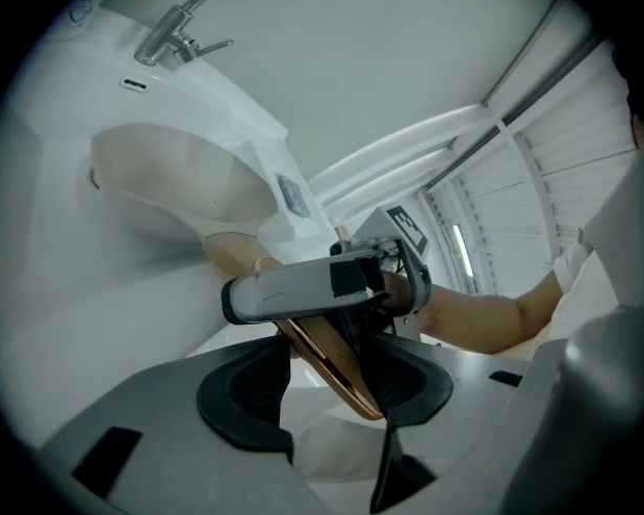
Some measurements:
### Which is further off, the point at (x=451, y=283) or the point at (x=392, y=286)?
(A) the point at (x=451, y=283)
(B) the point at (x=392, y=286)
(A) the point at (x=451, y=283)

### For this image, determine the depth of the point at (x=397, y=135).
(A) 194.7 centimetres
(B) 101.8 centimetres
(B) 101.8 centimetres

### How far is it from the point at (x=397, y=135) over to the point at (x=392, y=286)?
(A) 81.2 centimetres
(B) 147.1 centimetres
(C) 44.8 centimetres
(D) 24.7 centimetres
(B) 147.1 centimetres

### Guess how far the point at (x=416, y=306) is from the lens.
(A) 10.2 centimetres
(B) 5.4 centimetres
(A) 10.2 centimetres

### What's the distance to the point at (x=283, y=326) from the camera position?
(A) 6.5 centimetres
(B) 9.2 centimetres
(B) 9.2 centimetres

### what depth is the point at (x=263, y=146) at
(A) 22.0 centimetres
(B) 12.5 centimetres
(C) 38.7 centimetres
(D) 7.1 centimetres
(C) 38.7 centimetres

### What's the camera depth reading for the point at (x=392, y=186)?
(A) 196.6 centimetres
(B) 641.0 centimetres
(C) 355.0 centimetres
(A) 196.6 centimetres

